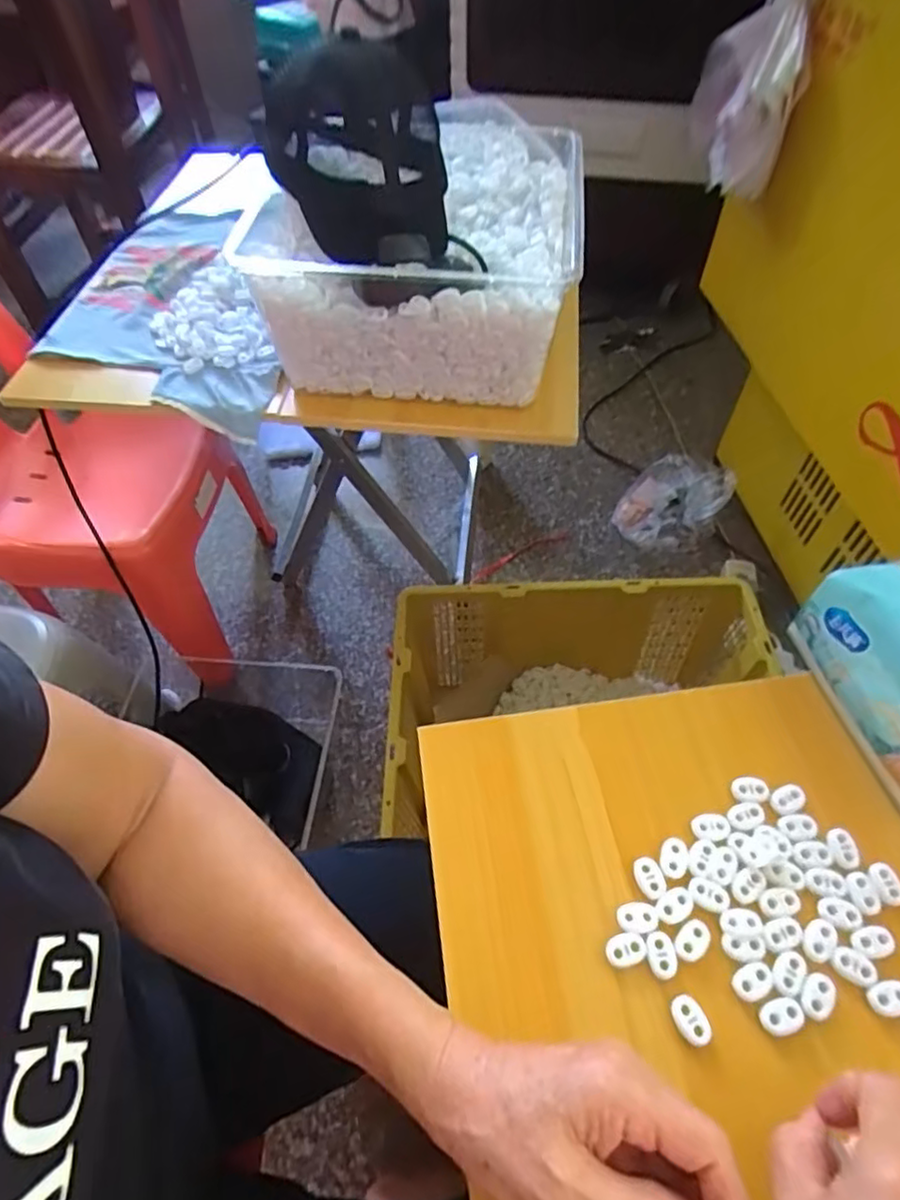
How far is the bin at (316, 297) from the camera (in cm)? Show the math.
Opposite edges: (224, 252), (584, 252)
Physical span ≈ 36.5 cm
Span in pixels = 584 − 224 = 360 px
Focal length ≈ 620 px
Depth = focal length × physical span / span in pixels = 620 × 36.5 / 360 = 62.9 cm
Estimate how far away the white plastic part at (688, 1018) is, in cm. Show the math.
Opposite edges: (678, 995), (705, 1047)
Physical span ≈ 3.1 cm
Span in pixels = √((705 − 678)² + (1047 − 995)²) = 59 px
Depth = focal length × physical span / span in pixels = 620 × 3.1 / 59 = 32.6 cm
